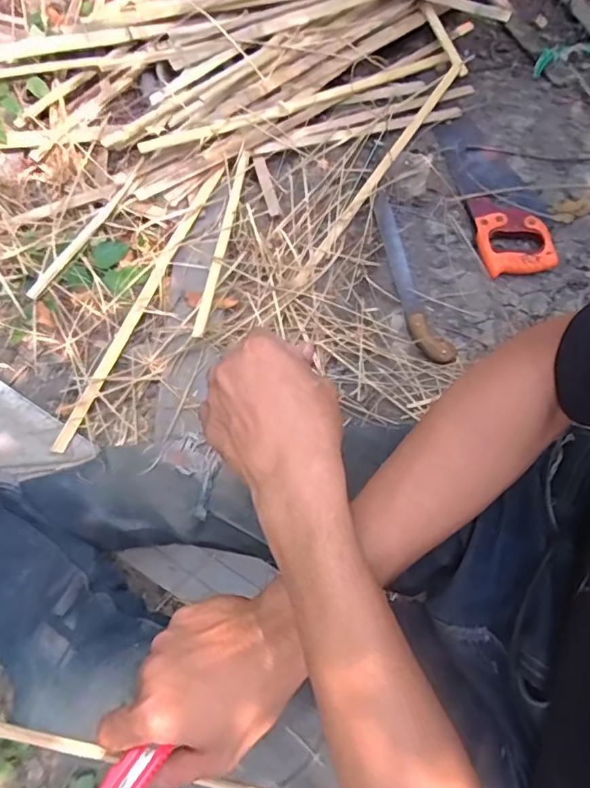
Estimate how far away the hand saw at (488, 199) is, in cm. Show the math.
Opposite edges: (467, 119), (524, 275)
Real span across the line of sight ≈ 28.4 cm
Span in pixels = √((524 - 467)² + (275 - 119)²) = 166 px
Focal length ≈ 530 px
Depth = focal length × real span / span in pixels = 530 × 28.4 / 166 = 90.7 cm
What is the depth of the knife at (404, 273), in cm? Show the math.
Opposite edges: (376, 196), (450, 363)
Real span across the line of sight ≈ 30.5 cm
Span in pixels = √((450 - 376)² + (363 - 196)²) = 183 px
Depth = focal length × real span / span in pixels = 530 × 30.5 / 183 = 88.3 cm
